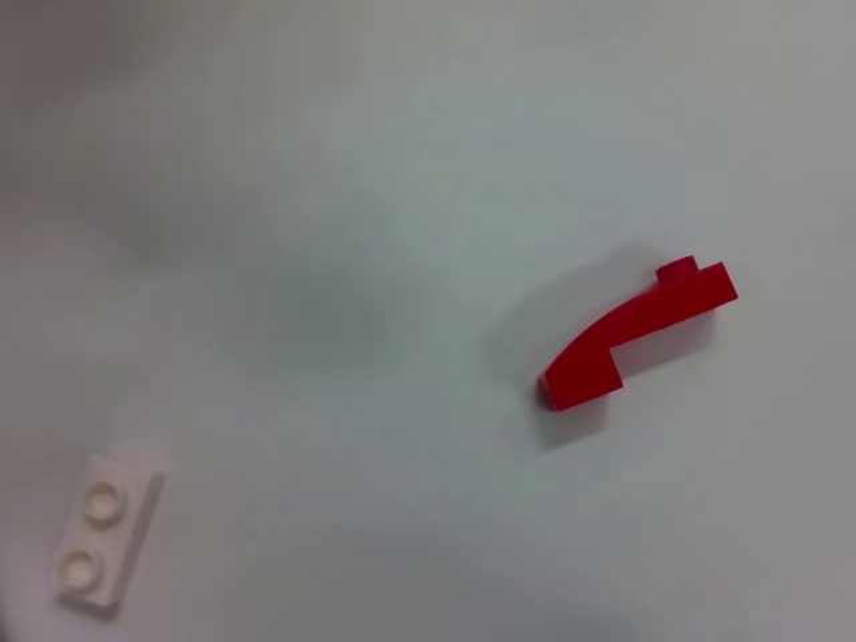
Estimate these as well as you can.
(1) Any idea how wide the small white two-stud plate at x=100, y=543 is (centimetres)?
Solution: Best guess: 1.7 centimetres.
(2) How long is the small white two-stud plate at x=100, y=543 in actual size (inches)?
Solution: That's around 1.5 inches.
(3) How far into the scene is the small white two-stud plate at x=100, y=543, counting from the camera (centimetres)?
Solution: Somewhere near 18.7 centimetres.
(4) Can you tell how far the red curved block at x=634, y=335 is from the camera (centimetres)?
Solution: Around 18.4 centimetres.
